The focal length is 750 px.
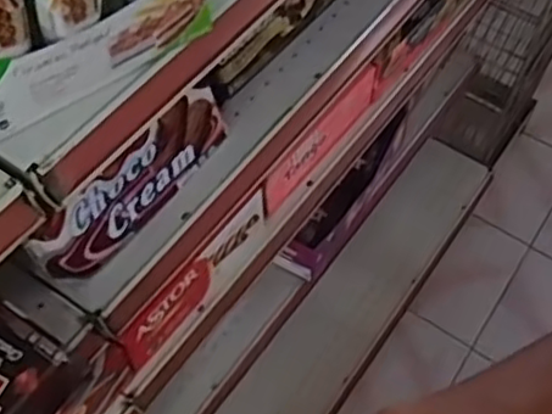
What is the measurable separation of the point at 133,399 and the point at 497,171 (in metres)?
1.233

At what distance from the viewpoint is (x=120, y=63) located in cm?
47.3

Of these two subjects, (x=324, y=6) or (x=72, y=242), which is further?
(x=324, y=6)

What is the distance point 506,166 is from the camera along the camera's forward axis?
1765 mm

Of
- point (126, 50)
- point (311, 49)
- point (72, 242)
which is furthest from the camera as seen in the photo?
point (311, 49)

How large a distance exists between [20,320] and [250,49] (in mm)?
331

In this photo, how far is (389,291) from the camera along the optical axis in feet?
4.859

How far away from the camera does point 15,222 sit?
0.461 meters

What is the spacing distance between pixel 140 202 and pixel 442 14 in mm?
579

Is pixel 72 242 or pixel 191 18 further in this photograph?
pixel 72 242

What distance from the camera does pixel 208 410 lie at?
3.432 feet

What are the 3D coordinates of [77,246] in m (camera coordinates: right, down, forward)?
(-0.157, 0.031, 0.608)

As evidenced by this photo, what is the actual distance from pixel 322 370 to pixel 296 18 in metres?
0.791

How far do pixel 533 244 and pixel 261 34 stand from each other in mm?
1160

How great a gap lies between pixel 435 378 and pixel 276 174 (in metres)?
0.782

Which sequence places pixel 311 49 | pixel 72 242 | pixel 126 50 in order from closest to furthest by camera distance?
pixel 126 50 → pixel 72 242 → pixel 311 49

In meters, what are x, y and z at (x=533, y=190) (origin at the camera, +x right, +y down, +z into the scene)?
(0.618, -0.039, 1.757)

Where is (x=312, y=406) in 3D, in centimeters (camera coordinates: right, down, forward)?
(6.8, 35.8, 135.9)

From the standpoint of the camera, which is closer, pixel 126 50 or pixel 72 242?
pixel 126 50

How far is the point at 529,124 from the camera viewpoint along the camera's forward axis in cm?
181.3

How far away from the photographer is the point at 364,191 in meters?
1.128

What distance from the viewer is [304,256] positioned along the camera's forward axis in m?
1.066

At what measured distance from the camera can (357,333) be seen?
143.7cm
